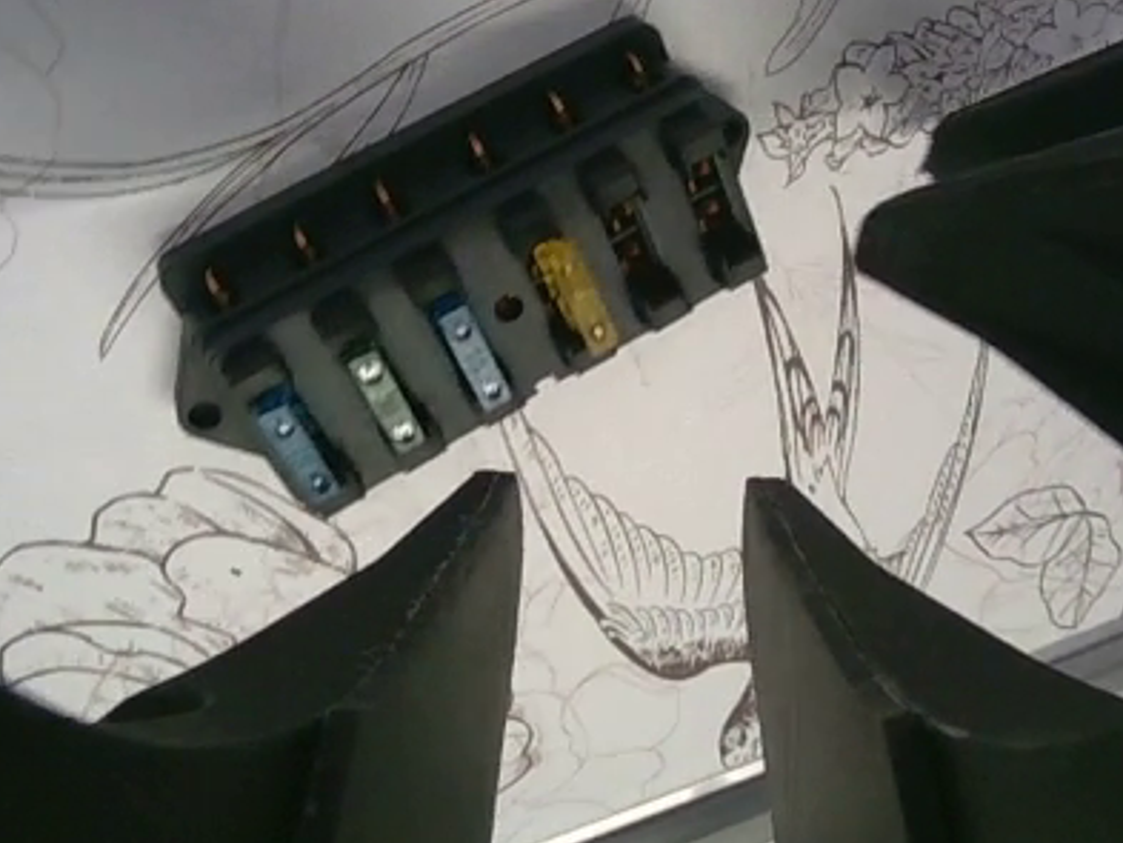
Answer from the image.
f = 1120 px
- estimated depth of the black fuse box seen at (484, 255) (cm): 18.3
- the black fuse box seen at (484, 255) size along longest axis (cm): 11.0
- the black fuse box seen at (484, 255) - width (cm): 4.8
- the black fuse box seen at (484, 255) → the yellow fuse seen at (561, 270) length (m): 0.013
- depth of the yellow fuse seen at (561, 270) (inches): 7.3
